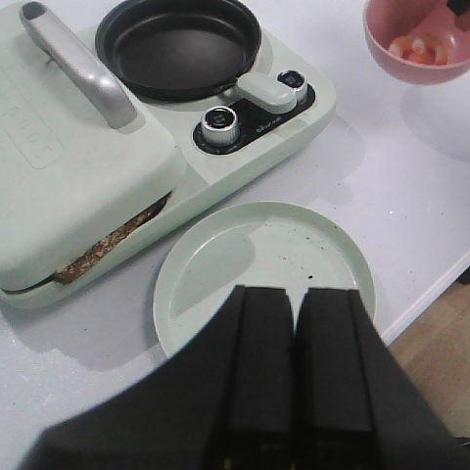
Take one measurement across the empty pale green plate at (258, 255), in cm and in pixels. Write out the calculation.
True span ≈ 18.1 cm
Edge pixels: (154, 291), (358, 247)
Apparent span = sqrt((358 - 154)^2 + (291 - 247)^2) = 209 px
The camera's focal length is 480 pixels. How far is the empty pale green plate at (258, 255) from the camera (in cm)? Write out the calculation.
Depth = focal length * true span / apparent span = 480 * 18.1 / 209 = 41.6 cm
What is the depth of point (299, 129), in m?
0.458
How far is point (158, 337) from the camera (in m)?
0.376
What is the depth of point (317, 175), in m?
0.502
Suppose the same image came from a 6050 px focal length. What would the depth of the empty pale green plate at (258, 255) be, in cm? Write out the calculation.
Depth = focal length * true span / apparent span = 6050 * 18.1 / 209 = 523.9 cm
